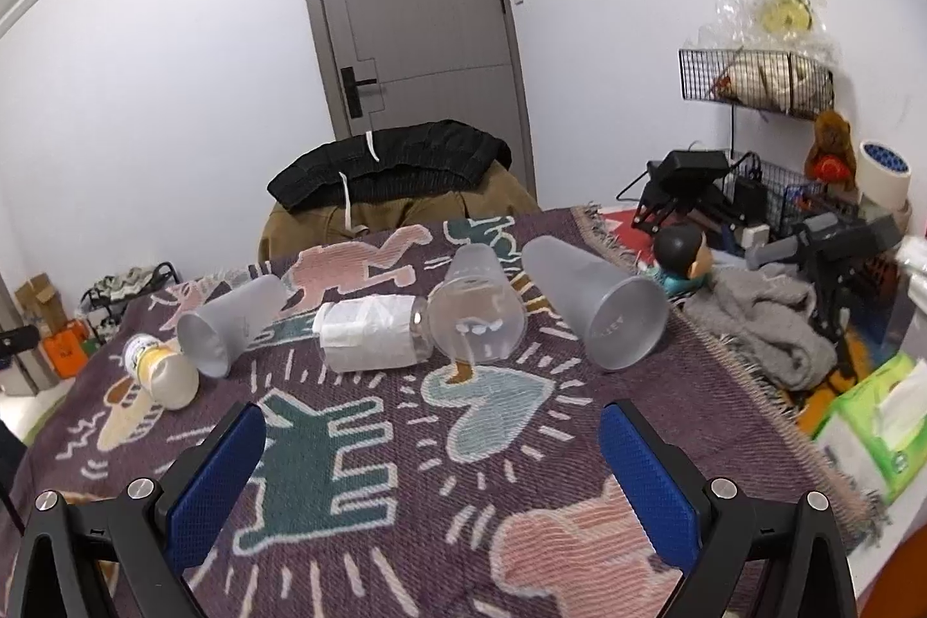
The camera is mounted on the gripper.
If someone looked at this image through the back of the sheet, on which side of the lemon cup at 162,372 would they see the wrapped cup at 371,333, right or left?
left
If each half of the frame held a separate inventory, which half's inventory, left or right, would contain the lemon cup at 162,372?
left
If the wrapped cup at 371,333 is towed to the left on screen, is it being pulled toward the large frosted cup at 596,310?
no
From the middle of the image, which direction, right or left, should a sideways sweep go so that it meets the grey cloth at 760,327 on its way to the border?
right
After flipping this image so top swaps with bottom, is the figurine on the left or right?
right
